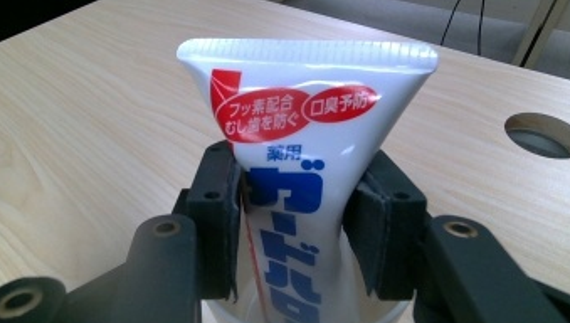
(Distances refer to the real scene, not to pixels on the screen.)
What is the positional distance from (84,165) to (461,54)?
0.350 m

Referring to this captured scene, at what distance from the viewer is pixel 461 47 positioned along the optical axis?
1348 mm

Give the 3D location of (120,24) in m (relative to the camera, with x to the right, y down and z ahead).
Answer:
(-0.209, -0.174, 0.442)

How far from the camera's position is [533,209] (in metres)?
0.234

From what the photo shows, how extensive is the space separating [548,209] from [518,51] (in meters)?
1.265

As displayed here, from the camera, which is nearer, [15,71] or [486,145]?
[486,145]

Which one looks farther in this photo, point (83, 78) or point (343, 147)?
point (83, 78)

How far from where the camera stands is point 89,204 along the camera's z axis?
24.5 centimetres

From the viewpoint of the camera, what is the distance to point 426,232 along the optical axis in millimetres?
74

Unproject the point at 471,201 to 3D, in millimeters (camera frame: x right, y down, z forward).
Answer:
(117, 25, 240)

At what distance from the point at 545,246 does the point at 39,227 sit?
31.0 centimetres

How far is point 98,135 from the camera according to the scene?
0.972ft

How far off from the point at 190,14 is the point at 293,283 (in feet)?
1.418

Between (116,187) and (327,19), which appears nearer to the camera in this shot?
(116,187)

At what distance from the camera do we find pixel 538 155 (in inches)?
10.88

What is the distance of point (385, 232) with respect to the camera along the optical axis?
7.7 cm

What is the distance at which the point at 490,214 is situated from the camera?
0.761 ft

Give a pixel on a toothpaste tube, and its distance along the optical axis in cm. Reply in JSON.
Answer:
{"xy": [298, 197], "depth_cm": 8.7}
